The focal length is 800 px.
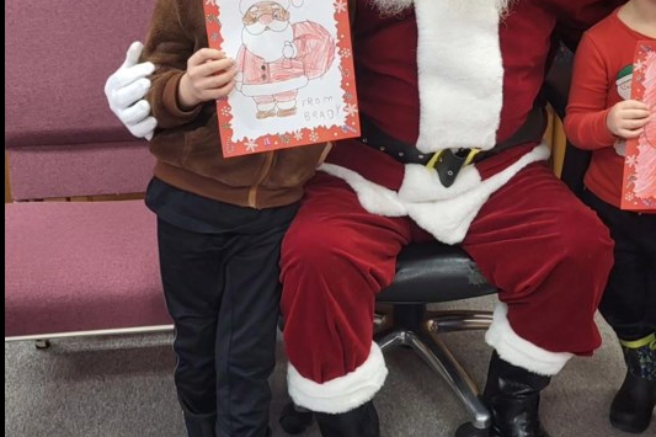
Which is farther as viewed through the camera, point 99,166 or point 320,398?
point 99,166

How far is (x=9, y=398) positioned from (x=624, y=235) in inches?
59.4

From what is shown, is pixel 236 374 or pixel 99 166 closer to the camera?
pixel 236 374

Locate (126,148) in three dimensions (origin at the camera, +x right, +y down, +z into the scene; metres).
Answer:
(-0.51, -0.18, 2.06)

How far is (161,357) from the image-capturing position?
2202 mm

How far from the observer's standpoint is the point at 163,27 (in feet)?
4.62

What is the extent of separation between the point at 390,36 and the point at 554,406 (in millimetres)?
982

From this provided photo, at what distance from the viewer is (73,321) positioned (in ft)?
5.10

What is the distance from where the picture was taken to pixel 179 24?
4.58 ft

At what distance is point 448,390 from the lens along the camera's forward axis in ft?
6.41

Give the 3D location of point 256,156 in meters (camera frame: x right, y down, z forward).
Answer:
(-0.12, -0.11, 1.42)

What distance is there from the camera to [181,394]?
59.5 inches

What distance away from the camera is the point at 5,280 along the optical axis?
1541mm

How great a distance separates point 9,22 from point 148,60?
69 centimetres

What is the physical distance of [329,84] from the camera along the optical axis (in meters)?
1.37

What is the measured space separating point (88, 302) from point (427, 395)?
85 cm

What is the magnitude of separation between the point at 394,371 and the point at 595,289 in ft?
2.45

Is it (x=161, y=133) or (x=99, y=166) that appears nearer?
(x=161, y=133)

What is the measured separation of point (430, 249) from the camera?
1531mm

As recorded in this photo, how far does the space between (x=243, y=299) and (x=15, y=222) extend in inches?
24.9

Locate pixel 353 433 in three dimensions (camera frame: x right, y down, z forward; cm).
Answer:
(5, 40, 150)
